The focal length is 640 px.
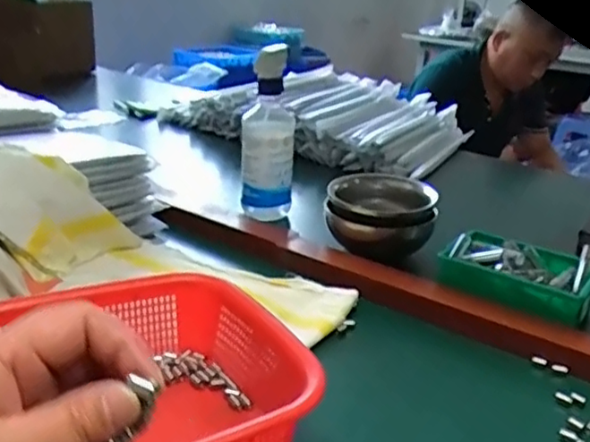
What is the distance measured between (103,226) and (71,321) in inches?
18.56

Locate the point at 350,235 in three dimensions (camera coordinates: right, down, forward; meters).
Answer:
(0.064, 0.017, 0.738)

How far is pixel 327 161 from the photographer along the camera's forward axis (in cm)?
111.7

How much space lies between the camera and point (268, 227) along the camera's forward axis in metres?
0.868

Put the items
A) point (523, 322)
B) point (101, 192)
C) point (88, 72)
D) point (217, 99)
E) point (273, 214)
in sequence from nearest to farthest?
point (523, 322) < point (101, 192) < point (273, 214) < point (217, 99) < point (88, 72)

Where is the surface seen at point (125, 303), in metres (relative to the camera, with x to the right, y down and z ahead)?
(-0.135, 0.066, 0.511)

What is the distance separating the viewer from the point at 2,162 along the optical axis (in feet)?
2.295

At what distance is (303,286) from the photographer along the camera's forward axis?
26.30 inches

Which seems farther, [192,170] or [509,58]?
[509,58]

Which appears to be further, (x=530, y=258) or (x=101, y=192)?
(x=101, y=192)

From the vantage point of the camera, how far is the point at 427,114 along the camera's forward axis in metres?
1.246

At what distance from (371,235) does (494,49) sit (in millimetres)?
1253

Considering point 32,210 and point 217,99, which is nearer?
point 32,210

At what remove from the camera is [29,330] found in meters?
0.236

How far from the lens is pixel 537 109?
1.951 metres

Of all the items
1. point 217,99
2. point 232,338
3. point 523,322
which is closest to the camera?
point 232,338

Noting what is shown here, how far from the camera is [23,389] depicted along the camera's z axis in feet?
0.781

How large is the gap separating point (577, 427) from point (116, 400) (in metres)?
0.387

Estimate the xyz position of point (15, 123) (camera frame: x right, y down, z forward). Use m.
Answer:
(-0.358, -0.126, 0.823)

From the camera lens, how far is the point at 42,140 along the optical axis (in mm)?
837

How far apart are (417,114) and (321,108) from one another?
207 millimetres

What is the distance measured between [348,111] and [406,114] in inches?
4.78

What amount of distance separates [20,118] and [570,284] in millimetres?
679
